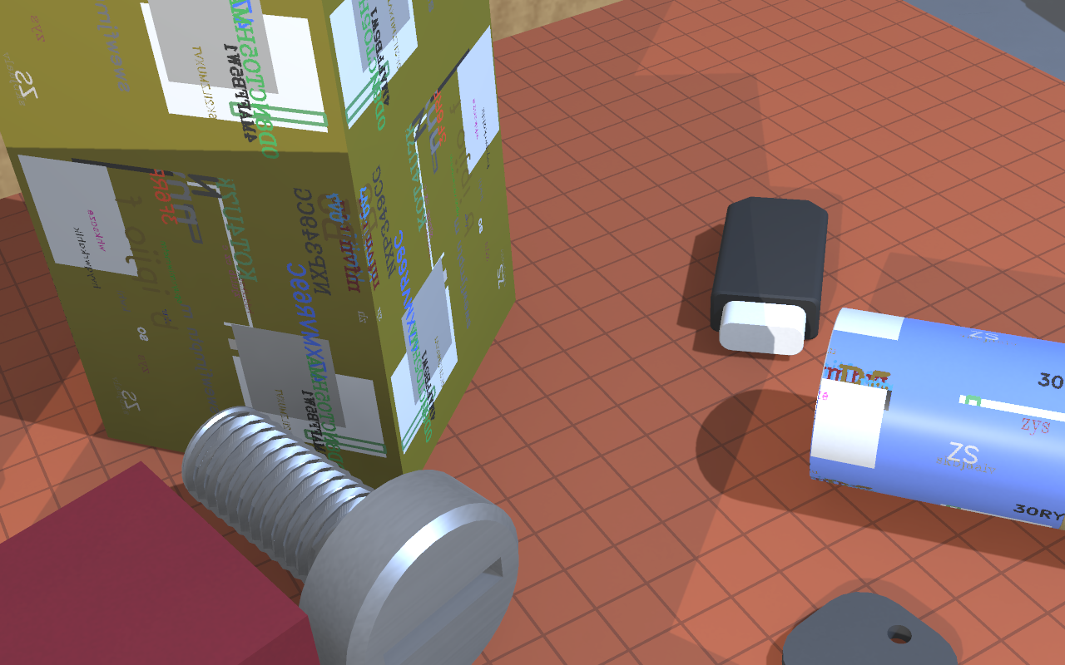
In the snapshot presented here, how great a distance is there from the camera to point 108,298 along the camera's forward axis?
25.6cm

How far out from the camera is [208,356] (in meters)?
0.258

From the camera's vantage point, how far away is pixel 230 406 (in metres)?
0.265

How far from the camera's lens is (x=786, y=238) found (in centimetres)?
30.6

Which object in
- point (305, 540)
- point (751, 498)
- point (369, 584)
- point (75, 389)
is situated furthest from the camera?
point (75, 389)

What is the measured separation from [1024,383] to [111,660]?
0.504 feet

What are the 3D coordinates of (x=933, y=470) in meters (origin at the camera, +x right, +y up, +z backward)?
(0.070, -0.024, -0.238)

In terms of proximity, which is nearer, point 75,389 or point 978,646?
point 978,646

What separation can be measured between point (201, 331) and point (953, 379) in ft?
0.446

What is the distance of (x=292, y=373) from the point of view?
25.3 centimetres

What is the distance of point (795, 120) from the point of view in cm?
36.8

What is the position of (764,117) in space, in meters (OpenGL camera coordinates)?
(0.063, 0.058, -0.370)

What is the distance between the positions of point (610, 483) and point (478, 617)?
5.0cm

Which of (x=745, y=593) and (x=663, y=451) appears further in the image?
(x=663, y=451)

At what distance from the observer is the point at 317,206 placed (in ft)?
0.739

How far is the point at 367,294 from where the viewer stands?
0.768ft

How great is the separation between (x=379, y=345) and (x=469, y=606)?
0.161 ft
